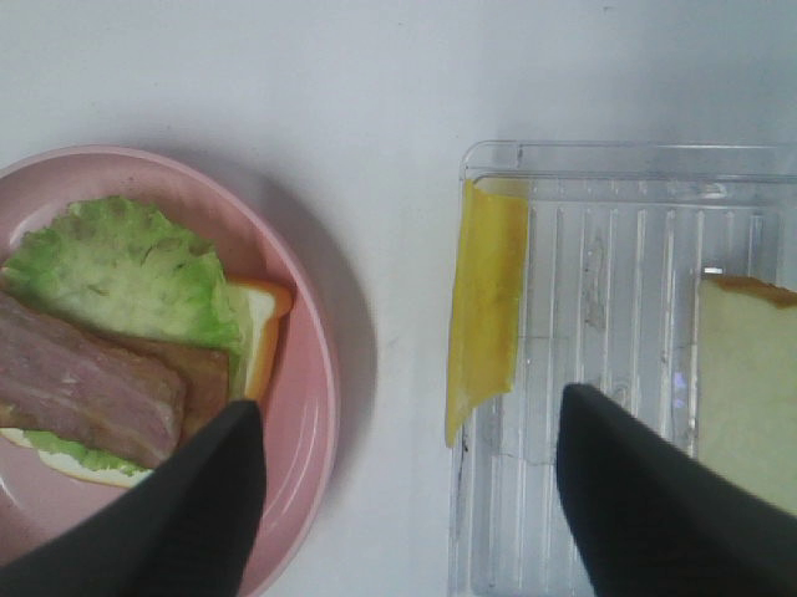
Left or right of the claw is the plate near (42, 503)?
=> Left, judging by the image.
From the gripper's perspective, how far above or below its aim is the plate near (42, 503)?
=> You need 133 millimetres down.
